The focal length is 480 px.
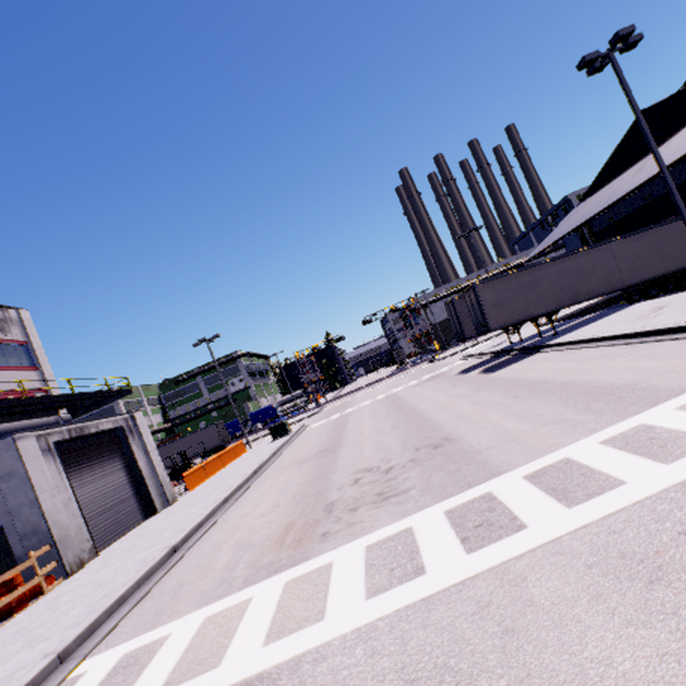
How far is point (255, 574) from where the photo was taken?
8890 millimetres

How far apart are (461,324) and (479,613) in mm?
26515

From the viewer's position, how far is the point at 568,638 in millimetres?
3778

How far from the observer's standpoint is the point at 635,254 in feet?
81.9

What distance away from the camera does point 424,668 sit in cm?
423

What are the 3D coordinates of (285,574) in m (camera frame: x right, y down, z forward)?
(-0.93, 3.93, 8.19)

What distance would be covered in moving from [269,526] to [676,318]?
13458 mm

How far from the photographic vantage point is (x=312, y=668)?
198 inches

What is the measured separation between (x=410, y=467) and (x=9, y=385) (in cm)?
2750

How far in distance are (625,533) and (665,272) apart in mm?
25369

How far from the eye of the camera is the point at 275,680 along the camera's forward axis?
514 cm

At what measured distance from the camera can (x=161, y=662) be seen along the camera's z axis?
22.7ft

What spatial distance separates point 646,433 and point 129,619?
9.99 m

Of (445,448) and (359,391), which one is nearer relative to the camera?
(445,448)

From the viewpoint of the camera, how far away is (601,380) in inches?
467

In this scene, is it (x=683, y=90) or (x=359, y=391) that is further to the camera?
(x=359, y=391)

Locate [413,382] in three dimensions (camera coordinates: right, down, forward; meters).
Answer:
(6.09, 3.34, 40.03)

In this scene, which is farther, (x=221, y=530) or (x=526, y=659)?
(x=221, y=530)

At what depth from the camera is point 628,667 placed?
10.7 ft

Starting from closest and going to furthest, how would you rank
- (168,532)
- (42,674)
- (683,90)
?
(42,674)
(168,532)
(683,90)

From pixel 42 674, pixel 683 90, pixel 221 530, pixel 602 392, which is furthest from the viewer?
pixel 683 90

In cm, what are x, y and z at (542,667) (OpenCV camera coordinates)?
(156, 252, 361)

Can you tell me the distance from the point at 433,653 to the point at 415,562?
80.6 inches
